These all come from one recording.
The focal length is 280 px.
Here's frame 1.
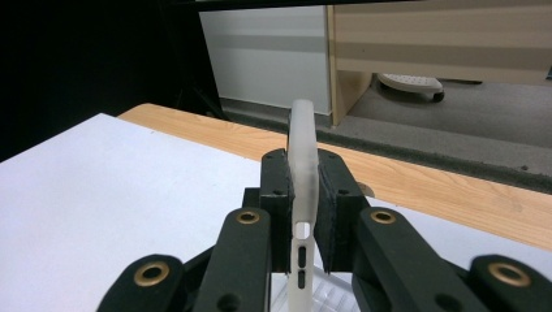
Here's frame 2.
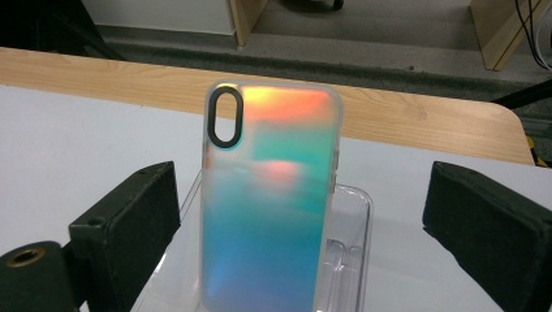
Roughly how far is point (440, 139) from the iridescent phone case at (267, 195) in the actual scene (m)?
0.220

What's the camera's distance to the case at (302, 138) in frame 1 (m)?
0.117

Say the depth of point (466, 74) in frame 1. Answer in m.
1.084

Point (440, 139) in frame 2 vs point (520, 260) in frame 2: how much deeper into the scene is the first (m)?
0.220

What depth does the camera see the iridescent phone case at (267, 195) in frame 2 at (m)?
0.152

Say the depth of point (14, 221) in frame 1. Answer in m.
0.354

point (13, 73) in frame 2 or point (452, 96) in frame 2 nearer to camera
point (13, 73) in frame 2

